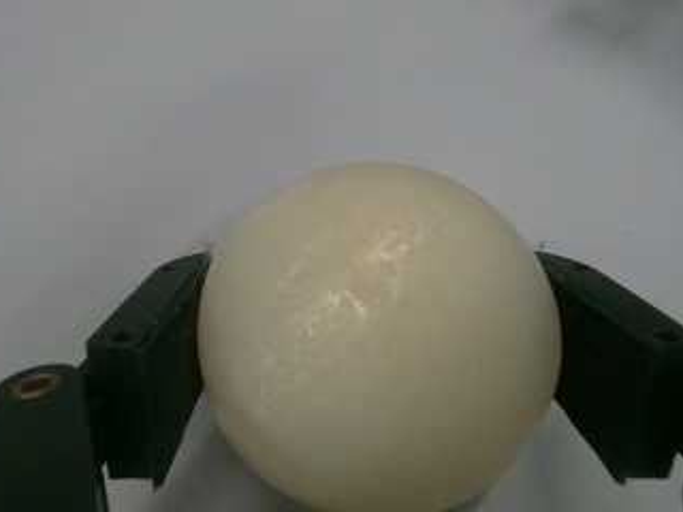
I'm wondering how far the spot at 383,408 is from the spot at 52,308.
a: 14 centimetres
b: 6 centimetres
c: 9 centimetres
c
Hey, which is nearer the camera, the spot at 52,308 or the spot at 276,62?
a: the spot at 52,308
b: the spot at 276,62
a
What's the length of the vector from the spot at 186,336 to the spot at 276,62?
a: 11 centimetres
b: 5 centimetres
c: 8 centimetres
a
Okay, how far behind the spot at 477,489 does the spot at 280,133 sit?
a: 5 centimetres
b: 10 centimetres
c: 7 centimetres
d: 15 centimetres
c
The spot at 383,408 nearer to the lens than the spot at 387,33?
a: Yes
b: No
a
